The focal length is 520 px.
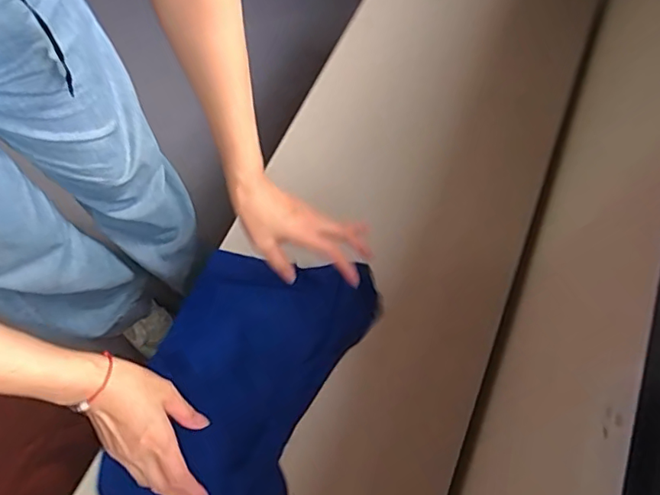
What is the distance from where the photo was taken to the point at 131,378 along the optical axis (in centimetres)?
49.4

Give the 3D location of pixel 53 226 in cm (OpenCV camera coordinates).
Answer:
(-37.9, -3.0, 73.3)

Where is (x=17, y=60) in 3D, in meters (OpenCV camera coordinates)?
(-0.340, -0.204, 0.577)

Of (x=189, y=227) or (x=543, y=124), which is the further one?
(x=189, y=227)

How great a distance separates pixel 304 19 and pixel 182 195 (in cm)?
109.7

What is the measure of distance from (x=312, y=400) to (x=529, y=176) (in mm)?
518

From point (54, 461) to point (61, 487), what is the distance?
2.06 inches

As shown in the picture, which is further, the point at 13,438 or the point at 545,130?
the point at 13,438

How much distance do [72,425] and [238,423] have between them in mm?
619

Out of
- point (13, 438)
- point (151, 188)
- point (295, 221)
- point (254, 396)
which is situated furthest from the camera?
point (13, 438)

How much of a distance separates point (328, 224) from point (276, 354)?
0.193 meters

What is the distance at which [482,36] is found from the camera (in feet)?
3.253

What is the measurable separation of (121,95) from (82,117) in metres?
0.091

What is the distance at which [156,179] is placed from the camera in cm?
85.6

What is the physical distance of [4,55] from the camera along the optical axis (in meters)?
0.568

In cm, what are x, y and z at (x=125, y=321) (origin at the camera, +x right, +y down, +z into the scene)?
(-40.5, 14.7, 106.3)

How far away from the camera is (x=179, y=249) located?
0.991m

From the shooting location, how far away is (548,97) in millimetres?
882

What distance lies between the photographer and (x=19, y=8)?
546mm

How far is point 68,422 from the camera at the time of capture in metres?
1.091

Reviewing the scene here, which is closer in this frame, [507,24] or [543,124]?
[543,124]

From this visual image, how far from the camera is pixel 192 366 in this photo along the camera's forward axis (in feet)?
2.159

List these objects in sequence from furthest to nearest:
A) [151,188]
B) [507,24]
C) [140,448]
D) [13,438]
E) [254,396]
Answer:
[13,438] → [507,24] → [151,188] → [254,396] → [140,448]
